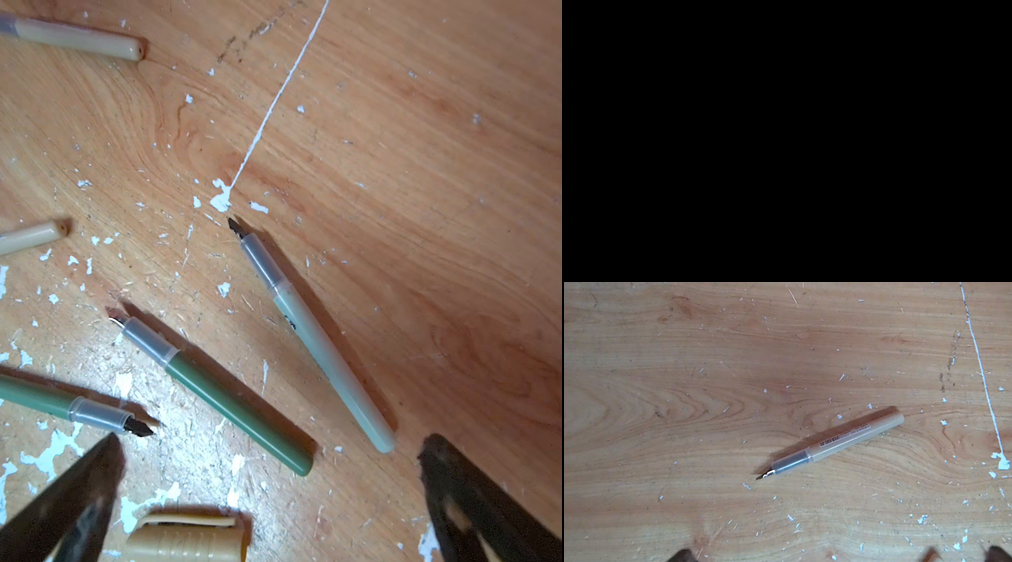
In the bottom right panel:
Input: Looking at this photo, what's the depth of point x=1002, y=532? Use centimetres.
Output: 21.2 cm
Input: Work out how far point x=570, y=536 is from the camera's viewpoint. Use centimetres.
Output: 23.7 cm
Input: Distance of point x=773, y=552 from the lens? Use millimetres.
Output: 224 mm
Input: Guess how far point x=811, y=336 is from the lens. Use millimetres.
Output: 247 mm
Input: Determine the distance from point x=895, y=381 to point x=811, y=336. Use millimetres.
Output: 81 mm
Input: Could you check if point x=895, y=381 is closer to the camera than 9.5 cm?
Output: no
